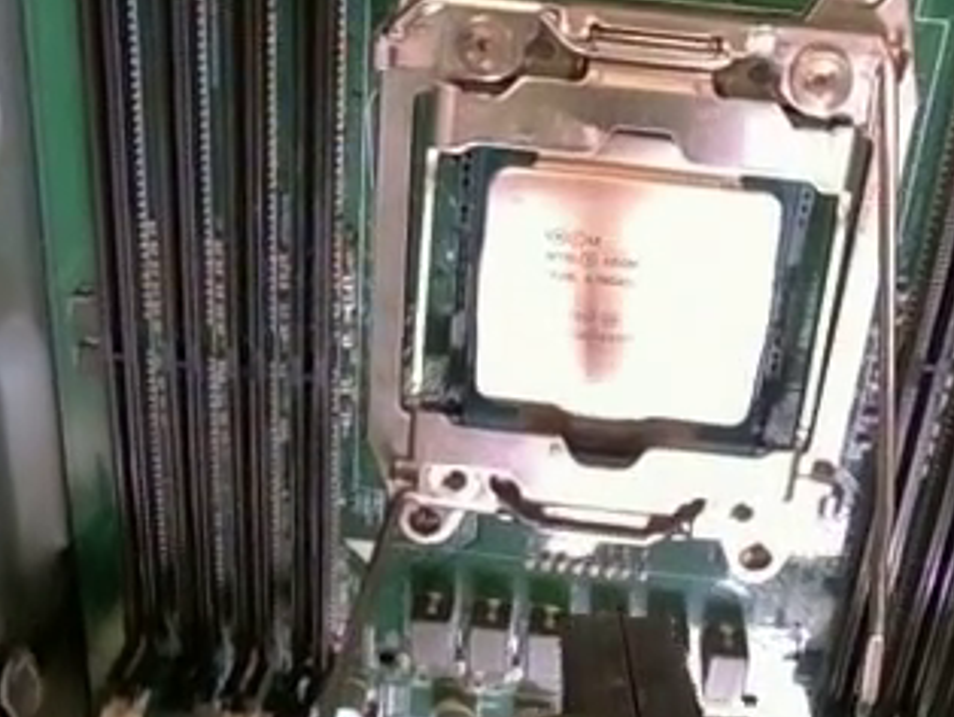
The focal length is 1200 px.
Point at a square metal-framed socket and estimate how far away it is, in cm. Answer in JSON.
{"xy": [636, 198], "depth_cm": 16.9}
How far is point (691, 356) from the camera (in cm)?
17.9
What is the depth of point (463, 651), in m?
0.212
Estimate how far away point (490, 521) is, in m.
0.204
